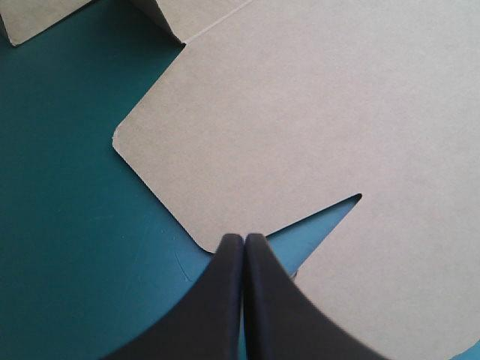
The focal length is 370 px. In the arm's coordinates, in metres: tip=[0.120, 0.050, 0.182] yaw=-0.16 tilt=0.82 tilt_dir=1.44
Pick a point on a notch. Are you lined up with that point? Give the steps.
Notch: at (329, 214)
Spot straight below the gripper: (243, 298)
Error right in the picture: about 0.055 m
Error up in the picture: about 0.051 m
Picture right, in the arm's axes = (cos(yaw), sin(yaw)) = (cos(-0.16), sin(-0.16)) = (0.987, -0.159)
Picture up, in the arm's axes = (-sin(yaw), cos(yaw)) = (0.159, 0.987)
Move = error right * picture right + error up * picture up = 0.055 * (0.987, -0.159) + 0.051 * (0.159, 0.987) = (0.062, 0.042) m
New position = tip + move = (0.120, 0.050) + (0.062, 0.042) = (0.182, 0.092) m
Distance to move = sqrt(0.062^2 + 0.042^2) = 0.075 m
Lined up (within 0.02 m)? 0.075 >= 0.02, so no
